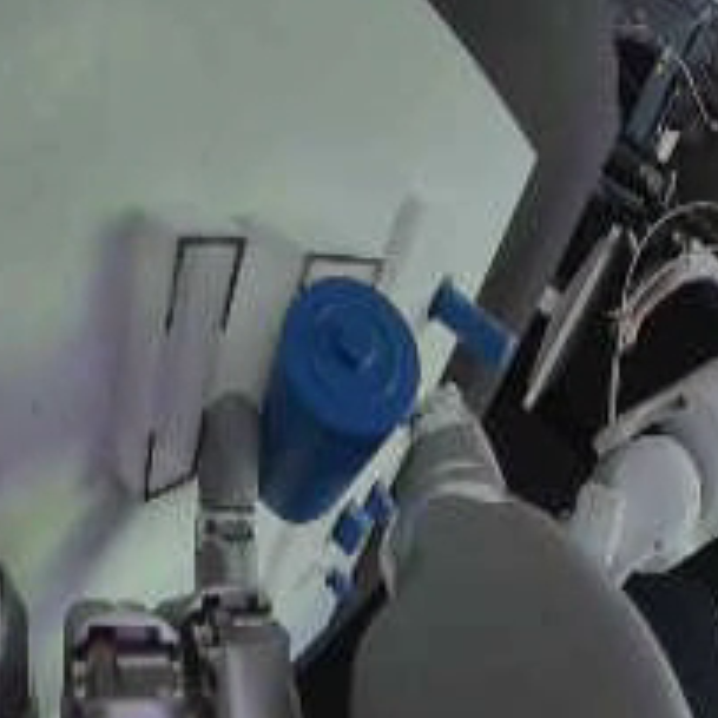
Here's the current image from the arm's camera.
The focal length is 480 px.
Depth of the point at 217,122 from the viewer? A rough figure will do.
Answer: Approximately 10 cm.
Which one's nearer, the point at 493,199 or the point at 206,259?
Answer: The point at 206,259.
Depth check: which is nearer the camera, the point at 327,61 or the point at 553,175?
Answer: The point at 327,61.
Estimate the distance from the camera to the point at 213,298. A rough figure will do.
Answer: Approximately 10 cm.
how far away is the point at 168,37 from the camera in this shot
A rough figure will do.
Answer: Approximately 8 cm.
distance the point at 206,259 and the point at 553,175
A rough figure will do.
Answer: Approximately 36 cm.
